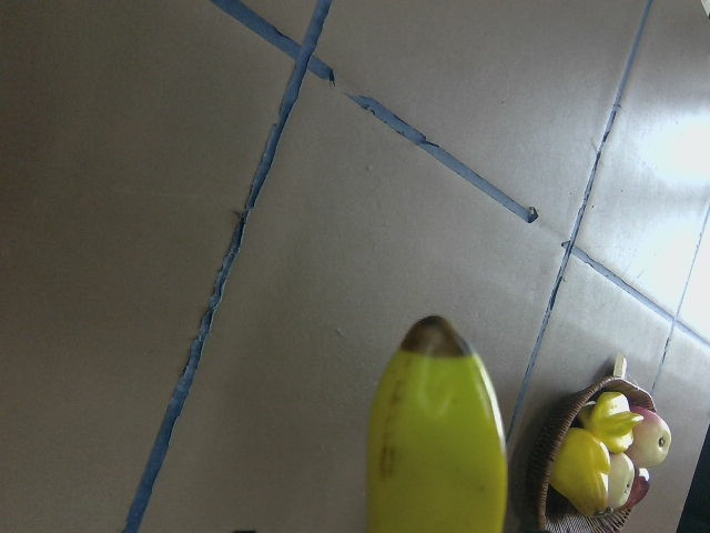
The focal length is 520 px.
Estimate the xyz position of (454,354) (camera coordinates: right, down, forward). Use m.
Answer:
(0.030, 0.026, 0.156)

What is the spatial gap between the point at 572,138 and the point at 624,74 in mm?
127

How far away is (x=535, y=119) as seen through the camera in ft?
1.65

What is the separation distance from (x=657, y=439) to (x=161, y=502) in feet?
2.03

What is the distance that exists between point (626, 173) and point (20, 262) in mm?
649

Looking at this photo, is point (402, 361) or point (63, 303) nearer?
point (402, 361)

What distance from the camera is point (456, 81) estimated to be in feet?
1.39

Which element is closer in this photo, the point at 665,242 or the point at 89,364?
the point at 89,364

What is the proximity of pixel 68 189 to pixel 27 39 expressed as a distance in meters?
0.07

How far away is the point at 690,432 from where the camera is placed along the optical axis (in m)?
1.03

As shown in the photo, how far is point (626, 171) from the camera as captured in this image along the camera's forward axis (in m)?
0.65

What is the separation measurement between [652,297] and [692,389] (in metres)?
0.35

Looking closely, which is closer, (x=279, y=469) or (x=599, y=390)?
(x=279, y=469)

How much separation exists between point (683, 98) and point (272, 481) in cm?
74.0

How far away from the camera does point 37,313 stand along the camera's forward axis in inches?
10.26

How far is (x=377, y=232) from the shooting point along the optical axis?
15.69 inches

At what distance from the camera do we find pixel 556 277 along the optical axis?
581 mm

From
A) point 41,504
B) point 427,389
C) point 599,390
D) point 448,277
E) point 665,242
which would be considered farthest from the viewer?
point 665,242

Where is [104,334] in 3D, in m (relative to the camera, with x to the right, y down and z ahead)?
(-0.138, 0.036, 0.283)

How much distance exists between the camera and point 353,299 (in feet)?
1.29

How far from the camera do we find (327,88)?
347mm

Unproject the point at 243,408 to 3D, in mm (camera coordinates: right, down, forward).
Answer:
(-76, 94, 349)

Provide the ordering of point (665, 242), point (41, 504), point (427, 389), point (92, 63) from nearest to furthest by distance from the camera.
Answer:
point (427, 389), point (92, 63), point (41, 504), point (665, 242)
